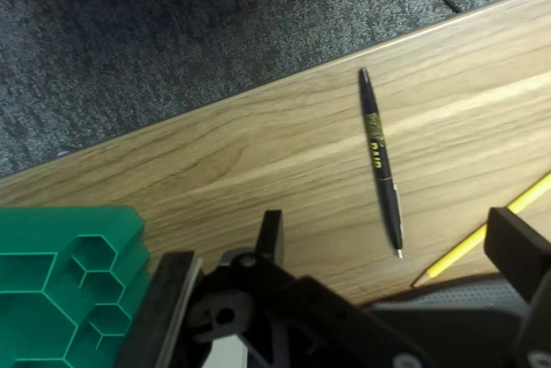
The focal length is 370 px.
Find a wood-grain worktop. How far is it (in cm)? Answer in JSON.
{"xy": [211, 174], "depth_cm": 25.8}
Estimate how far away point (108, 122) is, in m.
1.032
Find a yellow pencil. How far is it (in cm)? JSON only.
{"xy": [543, 183], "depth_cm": 25.2}
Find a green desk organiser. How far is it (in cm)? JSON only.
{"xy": [67, 230], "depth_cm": 23.4}
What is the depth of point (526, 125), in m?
0.242
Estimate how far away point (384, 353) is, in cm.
7.1
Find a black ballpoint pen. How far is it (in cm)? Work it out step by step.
Pixel: (379, 162)
Edges: (361, 68), (401, 258)
Span in the image = sqrt((401 - 361)^2 + (258 - 68)^2) = 194 px
Physical span: about 13.6 cm
Distance = focal length * physical span / span in the image = 370 * 13.6 / 194 = 25.9 cm
